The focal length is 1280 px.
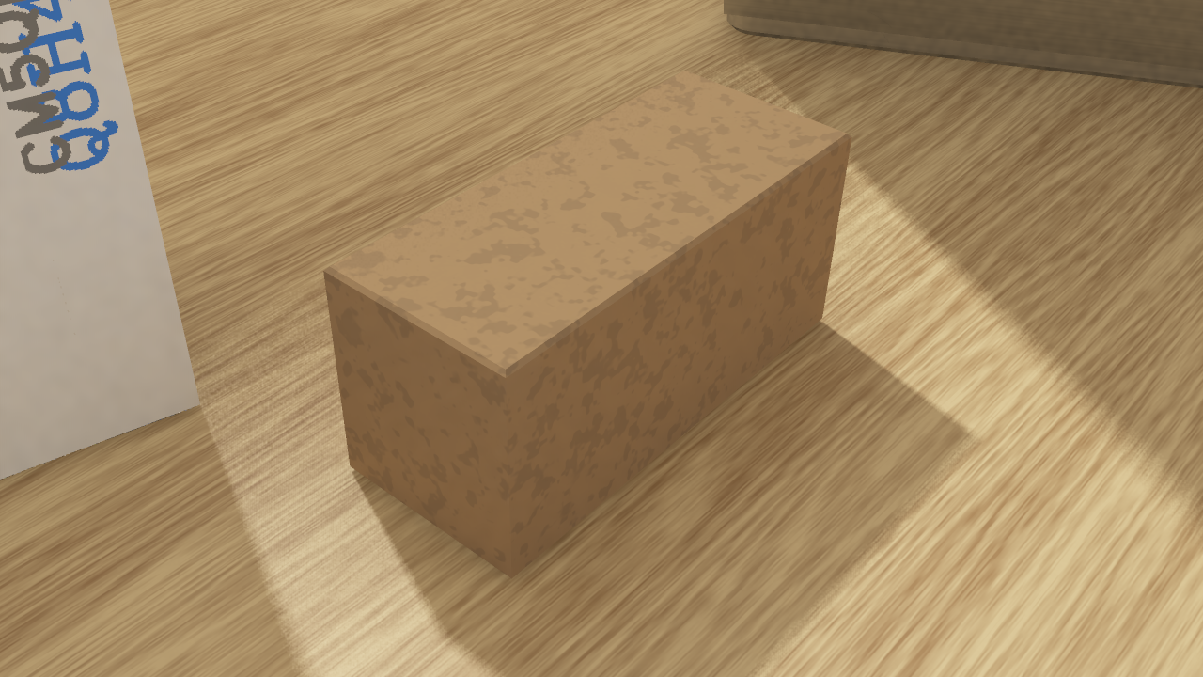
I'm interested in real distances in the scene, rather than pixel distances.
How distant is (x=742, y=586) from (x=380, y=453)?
0.225ft

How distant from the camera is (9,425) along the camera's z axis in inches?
9.13

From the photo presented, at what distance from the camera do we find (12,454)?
23.5 cm

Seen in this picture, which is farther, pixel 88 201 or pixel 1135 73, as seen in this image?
pixel 1135 73

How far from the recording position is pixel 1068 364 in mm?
272

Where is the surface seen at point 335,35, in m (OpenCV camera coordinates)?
(-0.081, -0.092, 0.389)

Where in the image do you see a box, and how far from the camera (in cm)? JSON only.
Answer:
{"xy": [583, 310], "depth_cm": 20.5}

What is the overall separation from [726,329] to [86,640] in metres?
0.125

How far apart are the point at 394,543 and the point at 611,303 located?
0.060 metres

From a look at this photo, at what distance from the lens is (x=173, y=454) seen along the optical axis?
0.244 meters

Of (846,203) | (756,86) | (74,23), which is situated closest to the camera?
(74,23)

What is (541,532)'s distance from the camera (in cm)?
22.2

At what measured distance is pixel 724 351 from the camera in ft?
0.816

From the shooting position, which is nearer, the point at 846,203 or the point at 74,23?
the point at 74,23

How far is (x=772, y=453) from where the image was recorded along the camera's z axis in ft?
0.814

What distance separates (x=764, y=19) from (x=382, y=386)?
0.717ft

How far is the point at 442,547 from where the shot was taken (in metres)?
0.227

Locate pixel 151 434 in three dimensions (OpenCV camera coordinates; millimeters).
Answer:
(-87, 19, 248)
